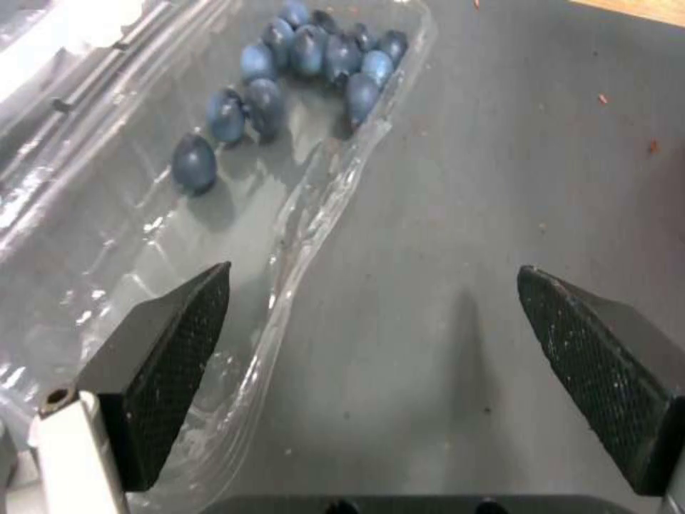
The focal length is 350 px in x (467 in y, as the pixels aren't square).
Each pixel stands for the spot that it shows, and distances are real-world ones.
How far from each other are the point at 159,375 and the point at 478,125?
0.174 metres

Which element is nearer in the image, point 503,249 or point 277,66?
point 503,249

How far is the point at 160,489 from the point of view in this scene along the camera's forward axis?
110 mm

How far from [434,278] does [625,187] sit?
0.111 m

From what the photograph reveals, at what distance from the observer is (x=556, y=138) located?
18.5cm

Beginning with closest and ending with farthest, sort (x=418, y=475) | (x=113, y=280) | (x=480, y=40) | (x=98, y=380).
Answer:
(x=98, y=380) < (x=418, y=475) < (x=113, y=280) < (x=480, y=40)

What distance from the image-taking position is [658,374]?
0.069 metres

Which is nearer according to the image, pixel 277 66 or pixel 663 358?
pixel 663 358

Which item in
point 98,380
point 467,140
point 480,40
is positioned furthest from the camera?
point 480,40

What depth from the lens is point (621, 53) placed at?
221 millimetres

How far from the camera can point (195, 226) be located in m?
0.152

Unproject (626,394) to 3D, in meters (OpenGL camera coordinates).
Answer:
(0.061, -0.021, -0.074)

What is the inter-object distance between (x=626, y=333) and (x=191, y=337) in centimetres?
10.7

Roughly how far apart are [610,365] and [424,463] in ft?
0.197

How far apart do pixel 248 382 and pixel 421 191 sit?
10.0cm

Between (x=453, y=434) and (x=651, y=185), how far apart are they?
5.81 inches

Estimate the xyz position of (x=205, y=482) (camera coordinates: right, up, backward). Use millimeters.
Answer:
(-45, -53, -111)

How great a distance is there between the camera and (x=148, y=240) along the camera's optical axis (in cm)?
14.9

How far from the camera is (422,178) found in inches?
6.66

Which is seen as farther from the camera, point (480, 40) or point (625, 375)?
point (480, 40)

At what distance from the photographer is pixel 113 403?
67 mm

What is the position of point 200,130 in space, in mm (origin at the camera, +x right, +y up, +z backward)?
(-75, 51, -179)

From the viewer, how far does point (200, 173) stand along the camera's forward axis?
0.159m
